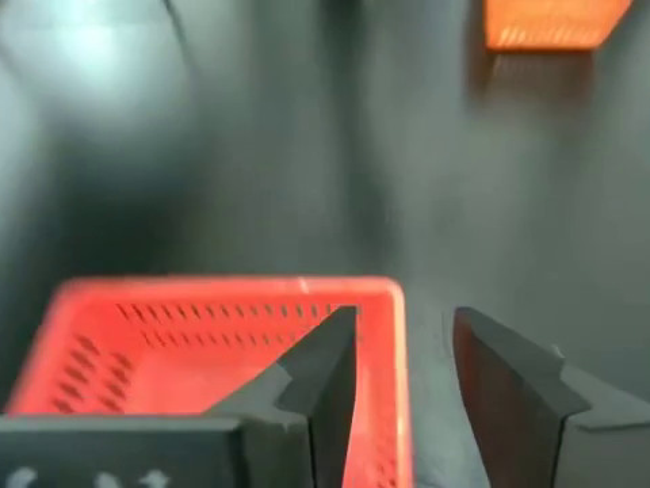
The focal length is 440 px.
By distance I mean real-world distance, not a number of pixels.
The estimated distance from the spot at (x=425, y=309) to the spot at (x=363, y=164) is 0.11 m.
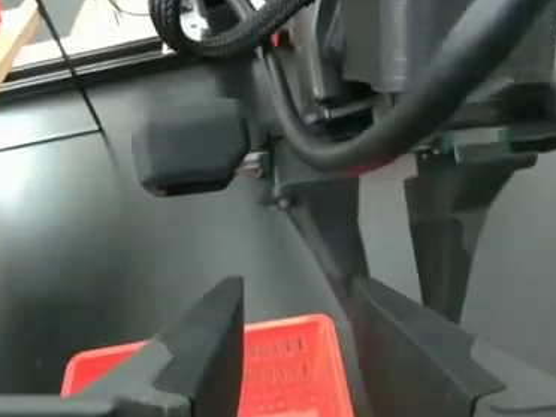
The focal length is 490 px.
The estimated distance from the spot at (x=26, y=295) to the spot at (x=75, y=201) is 0.11 m.
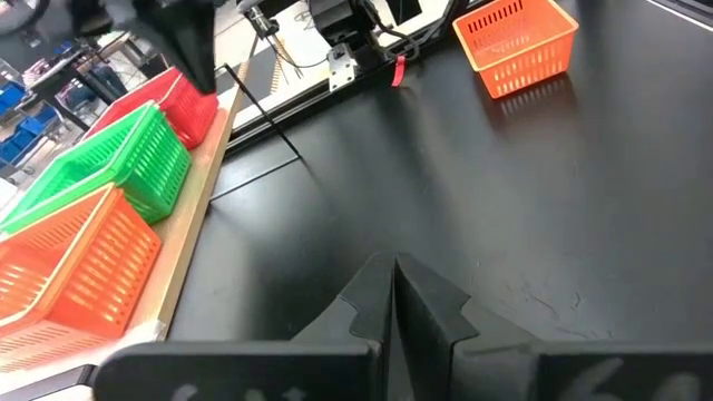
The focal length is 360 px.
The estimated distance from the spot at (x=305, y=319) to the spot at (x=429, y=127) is 0.29 m.
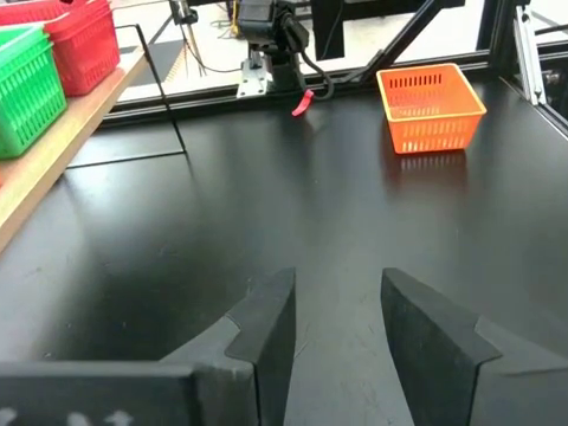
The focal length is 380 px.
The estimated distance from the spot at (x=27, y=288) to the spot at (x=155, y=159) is 0.24 m.
